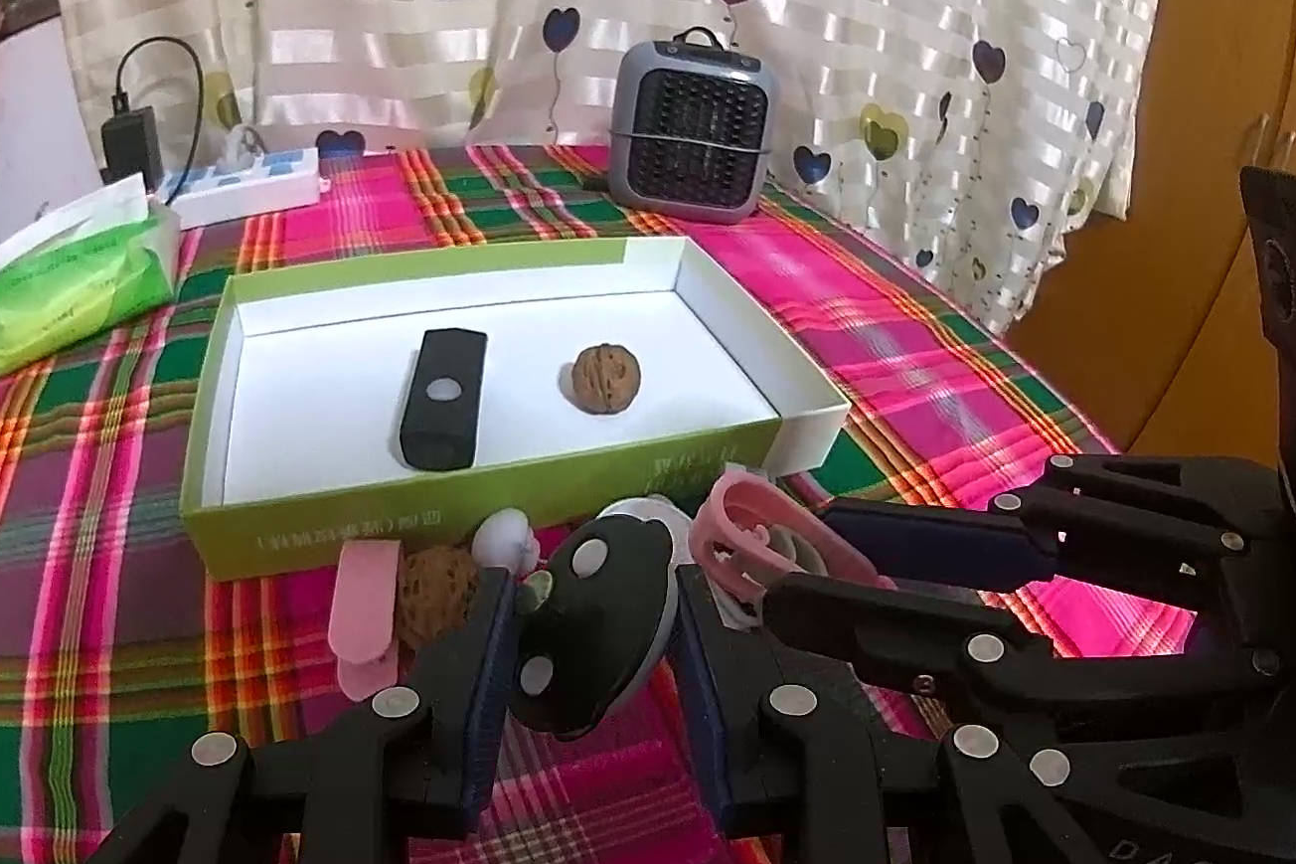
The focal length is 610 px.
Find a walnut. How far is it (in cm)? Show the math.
Position in the image: (604, 376)
Endpoints: (577, 408), (630, 352)
Apparent span = sqrt((630 - 577)**2 + (408 - 352)**2) = 77 px
Actual span ~ 3.2 cm
Distance = focal length * actual span / apparent span = 610 * 3.2 / 77 = 25.4 cm
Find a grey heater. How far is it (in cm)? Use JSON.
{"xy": [694, 134], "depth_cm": 39.8}
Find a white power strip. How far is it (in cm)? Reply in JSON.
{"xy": [242, 189], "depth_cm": 37.1}
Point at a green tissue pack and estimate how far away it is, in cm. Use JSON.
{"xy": [73, 278], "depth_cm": 24.3}
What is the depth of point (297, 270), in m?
0.26
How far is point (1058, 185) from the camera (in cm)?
66.1
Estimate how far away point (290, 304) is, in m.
0.27
